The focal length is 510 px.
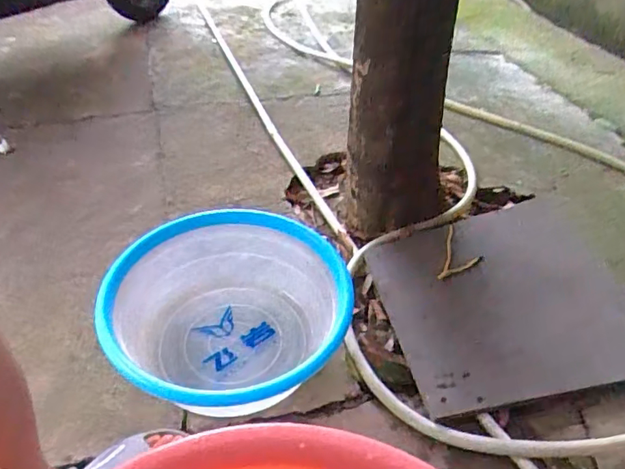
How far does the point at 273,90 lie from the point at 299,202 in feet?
1.648

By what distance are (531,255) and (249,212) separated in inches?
23.03

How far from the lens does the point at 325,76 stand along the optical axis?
5.827 feet

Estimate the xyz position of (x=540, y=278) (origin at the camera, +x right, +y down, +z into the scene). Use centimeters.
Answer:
(44.9, 8.6, 101.1)

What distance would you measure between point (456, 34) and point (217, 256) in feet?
6.311

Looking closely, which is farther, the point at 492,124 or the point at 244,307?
the point at 492,124

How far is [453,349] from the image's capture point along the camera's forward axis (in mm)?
900

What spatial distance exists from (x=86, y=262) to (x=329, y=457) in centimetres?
73.5

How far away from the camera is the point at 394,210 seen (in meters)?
1.099

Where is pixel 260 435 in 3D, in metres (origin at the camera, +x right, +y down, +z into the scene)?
(-0.045, 0.174, 0.444)

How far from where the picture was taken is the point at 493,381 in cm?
84.5

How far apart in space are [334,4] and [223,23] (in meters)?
0.678

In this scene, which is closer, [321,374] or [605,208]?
[321,374]

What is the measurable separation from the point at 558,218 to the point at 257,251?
0.712 meters

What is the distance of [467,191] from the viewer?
4.114 ft

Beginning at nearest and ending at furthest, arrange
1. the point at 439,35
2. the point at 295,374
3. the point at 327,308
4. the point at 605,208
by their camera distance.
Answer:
the point at 295,374 < the point at 439,35 < the point at 327,308 < the point at 605,208

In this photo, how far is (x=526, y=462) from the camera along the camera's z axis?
0.761m

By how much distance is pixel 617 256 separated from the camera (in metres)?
1.110

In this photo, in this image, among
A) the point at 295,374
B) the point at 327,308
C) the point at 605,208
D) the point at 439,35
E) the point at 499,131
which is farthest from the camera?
the point at 499,131

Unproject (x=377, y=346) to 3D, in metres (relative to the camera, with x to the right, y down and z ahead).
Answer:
(0.117, 0.201, 0.918)

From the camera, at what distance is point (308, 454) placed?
44.6cm

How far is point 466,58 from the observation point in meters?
1.982

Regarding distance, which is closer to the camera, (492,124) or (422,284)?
(422,284)
